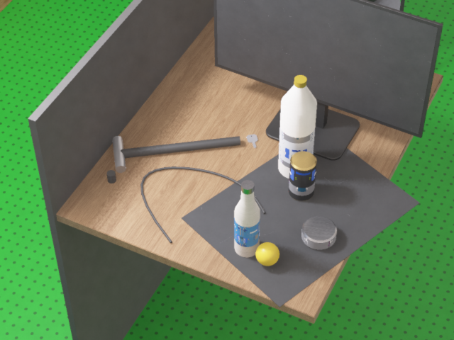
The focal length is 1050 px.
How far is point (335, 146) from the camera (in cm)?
279.3
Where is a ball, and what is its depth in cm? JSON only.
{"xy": [267, 253], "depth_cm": 249.8}
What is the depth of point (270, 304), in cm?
248.5
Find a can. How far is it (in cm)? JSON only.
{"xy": [318, 232], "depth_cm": 256.2}
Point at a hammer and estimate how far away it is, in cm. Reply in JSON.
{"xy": [166, 149], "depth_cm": 277.6}
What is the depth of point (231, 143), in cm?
279.4
